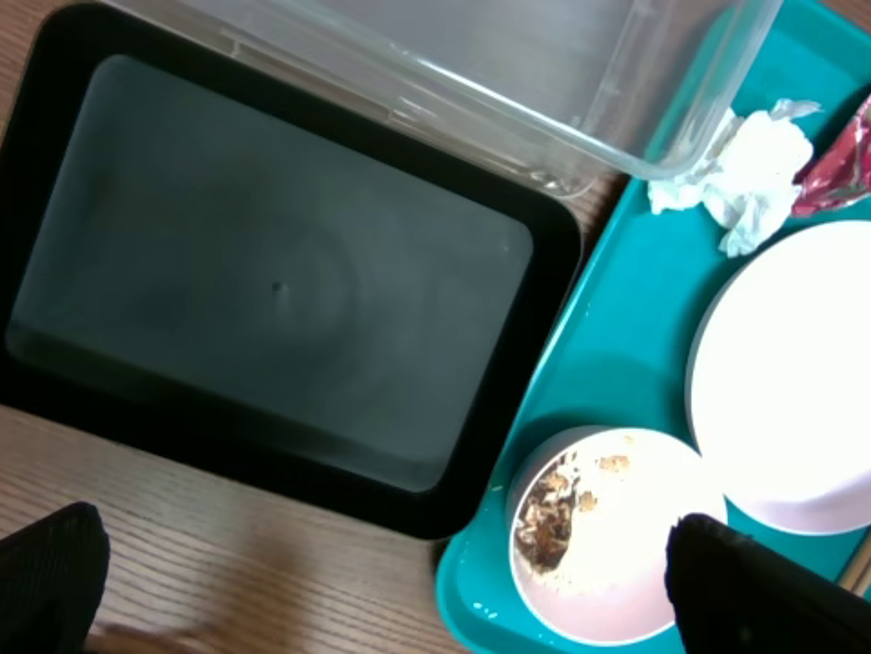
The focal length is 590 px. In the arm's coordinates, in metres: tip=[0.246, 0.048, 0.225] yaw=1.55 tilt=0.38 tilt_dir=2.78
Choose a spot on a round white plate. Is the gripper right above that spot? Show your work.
Round white plate: pixel (830, 371)
Going straight down, the gripper lands at: (332, 348)
Error right in the image: about 0.302 m
Error up in the image: about -0.015 m
Image right, in the arm's axes = (cos(yaw), sin(yaw)) = (cos(1.55), sin(1.55)) = (0.021, 1.000)
Image up, in the arm's axes = (-sin(yaw), cos(yaw)) = (-1.000, 0.021)
Move = error right * image right + error up * image up = 0.302 * (0.021, 1.000) + (-0.015) * (-1.000, 0.021) = (0.021, 0.302) m
Goal = tip + move = (0.246, 0.048) + (0.021, 0.302) = (0.267, 0.350) m
Length of the move = sqrt(0.021^2 + 0.302^2) = 0.303 m
Lined up (within 0.02 m)? 0.303 >= 0.02, so no
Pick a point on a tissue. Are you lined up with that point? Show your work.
Tissue: pixel (741, 180)
Going straight down, the gripper lands at: (332, 348)
Error right in the image: about 0.215 m
Error up in the image: about 0.093 m
Image right, in the arm's axes = (cos(yaw), sin(yaw)) = (cos(1.55), sin(1.55)) = (0.021, 1.000)
Image up, in the arm's axes = (-sin(yaw), cos(yaw)) = (-1.000, 0.021)
Move = error right * image right + error up * image up = 0.215 * (0.021, 1.000) + 0.093 * (-1.000, 0.021) = (-0.088, 0.217) m
Goal = tip + move = (0.246, 0.048) + (-0.088, 0.217) = (0.158, 0.265) m
Length of the move = sqrt((-0.088)^2 + 0.217^2) = 0.234 m
Lined up (within 0.02 m)? 0.234 >= 0.02, so no
